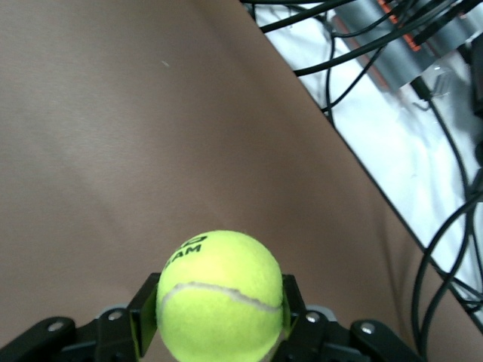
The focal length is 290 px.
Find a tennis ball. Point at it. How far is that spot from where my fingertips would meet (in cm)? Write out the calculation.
Where the fingertips would meet: pixel (224, 288), depth ≈ 16.4 cm
Tennis ball: pixel (220, 297), depth ≈ 11.8 cm
Forward = object depth - fingertip depth = 11.8 - 16.4 = -4.6 cm
Right of the fingertips ≈ 0.2 cm
Down from the fingertips ≈ -1.3 cm
Distance = √(forward² + right² + down²) = √((-4.6)² + 0.2² + (-1.3)²) = 4.8 cm
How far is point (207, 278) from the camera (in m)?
0.12
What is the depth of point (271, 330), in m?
0.12
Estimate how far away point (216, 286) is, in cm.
11.9
